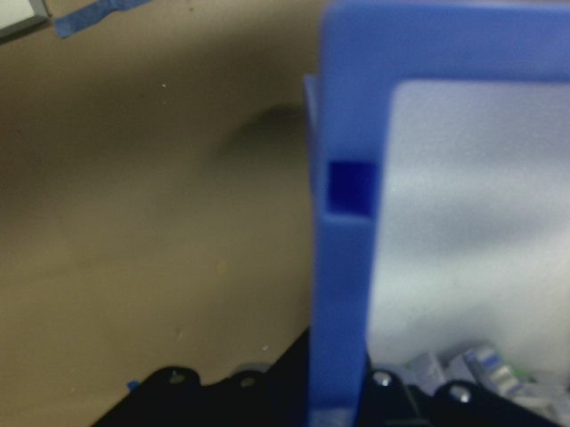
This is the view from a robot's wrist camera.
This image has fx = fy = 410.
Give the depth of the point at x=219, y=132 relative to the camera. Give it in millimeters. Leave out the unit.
241
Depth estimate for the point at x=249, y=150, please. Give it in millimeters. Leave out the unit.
243
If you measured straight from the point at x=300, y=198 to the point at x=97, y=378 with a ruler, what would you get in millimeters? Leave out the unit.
203
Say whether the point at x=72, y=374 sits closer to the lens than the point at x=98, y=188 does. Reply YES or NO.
NO.
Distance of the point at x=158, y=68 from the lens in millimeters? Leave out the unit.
233
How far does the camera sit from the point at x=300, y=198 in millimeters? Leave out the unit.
249
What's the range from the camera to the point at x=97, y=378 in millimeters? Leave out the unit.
301
